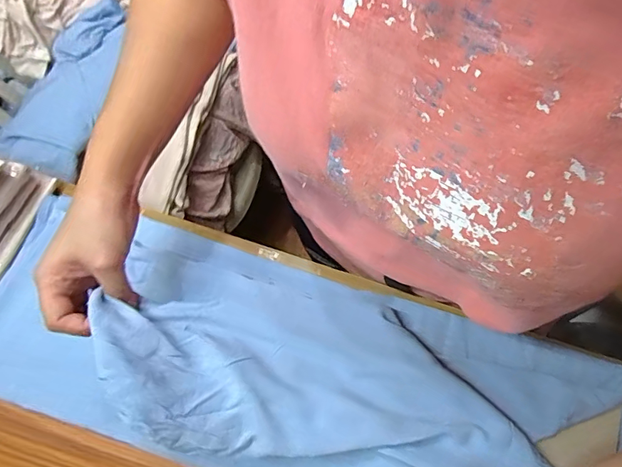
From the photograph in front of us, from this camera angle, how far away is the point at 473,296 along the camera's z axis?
0.332 m

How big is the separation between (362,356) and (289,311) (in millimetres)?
84

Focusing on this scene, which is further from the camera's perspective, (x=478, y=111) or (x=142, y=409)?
(x=142, y=409)

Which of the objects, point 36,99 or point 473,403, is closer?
point 473,403

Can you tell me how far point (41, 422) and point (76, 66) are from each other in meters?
0.659

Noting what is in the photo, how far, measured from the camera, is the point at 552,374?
0.394 metres

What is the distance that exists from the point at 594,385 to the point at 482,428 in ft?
0.427

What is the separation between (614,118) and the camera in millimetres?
155

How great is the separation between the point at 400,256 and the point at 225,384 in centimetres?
18.1

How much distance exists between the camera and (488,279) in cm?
24.2

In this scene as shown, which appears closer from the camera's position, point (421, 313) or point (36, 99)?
point (421, 313)

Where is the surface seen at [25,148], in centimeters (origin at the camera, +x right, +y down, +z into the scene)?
(-46.2, -13.7, 84.8)

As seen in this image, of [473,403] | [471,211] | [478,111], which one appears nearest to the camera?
[478,111]

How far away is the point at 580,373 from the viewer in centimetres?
39.0

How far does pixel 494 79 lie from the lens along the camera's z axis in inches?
7.08

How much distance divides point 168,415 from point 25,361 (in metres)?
0.224

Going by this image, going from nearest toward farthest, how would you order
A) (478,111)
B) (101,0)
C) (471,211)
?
1. (478,111)
2. (471,211)
3. (101,0)

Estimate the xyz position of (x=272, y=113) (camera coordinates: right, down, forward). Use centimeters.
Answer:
(-1.8, -6.6, 26.0)

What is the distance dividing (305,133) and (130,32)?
0.729 feet

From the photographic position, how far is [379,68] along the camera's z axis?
0.686ft

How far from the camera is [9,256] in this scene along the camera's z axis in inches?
21.29

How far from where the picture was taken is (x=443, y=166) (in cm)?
21.8

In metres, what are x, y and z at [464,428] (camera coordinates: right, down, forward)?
(0.141, 0.177, 0.373)
